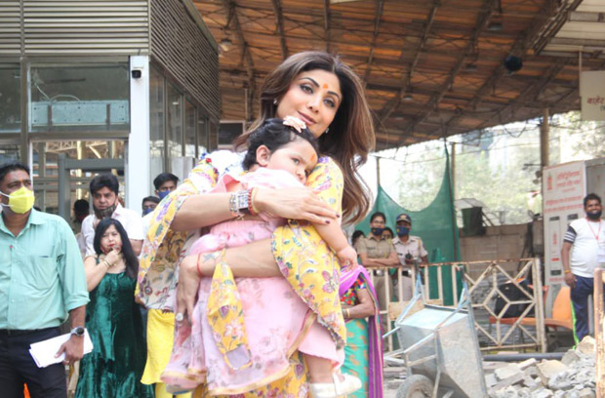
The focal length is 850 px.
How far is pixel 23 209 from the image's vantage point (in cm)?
443

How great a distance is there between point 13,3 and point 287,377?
8.80 metres

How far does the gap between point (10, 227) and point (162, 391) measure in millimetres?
1925

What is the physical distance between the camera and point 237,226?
2.21 metres

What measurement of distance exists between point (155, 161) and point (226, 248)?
27.2 ft

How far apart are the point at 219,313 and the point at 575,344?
9.36 m

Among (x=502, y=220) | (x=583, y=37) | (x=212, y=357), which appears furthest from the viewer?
(x=502, y=220)

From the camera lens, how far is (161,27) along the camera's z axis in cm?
1045

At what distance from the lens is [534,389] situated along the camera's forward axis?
24.9ft

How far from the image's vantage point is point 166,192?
23.3 feet

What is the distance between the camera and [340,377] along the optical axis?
2182 mm

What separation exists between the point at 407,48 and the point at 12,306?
12.9 metres

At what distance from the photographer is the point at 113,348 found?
18.8 ft

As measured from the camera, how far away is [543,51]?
43.3ft

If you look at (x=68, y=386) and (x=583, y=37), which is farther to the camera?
(x=583, y=37)

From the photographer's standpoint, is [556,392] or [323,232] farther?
[556,392]

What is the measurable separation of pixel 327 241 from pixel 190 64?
10882 mm

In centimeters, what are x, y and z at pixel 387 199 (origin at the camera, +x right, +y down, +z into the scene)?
(142, 1, 1412)

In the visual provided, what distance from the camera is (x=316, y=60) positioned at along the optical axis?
262cm

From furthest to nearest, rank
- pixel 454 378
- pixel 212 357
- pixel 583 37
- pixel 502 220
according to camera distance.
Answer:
pixel 502 220 → pixel 583 37 → pixel 454 378 → pixel 212 357

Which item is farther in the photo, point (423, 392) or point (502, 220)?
point (502, 220)

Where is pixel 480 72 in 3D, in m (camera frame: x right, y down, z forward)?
(3.78, -2.68, 17.98)

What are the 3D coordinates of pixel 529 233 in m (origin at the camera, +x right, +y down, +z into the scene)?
(5.13, 0.78, 19.16)
